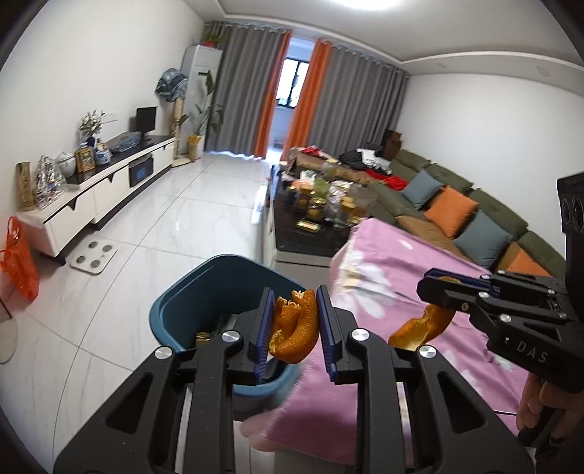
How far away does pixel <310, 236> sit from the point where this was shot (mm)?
1016 mm
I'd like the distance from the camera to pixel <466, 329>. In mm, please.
251 mm
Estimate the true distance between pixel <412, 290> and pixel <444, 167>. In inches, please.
102.2 in
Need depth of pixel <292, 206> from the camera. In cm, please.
125.4 cm
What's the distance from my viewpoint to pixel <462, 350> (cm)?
21.3 cm
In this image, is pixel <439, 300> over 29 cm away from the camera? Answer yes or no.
No
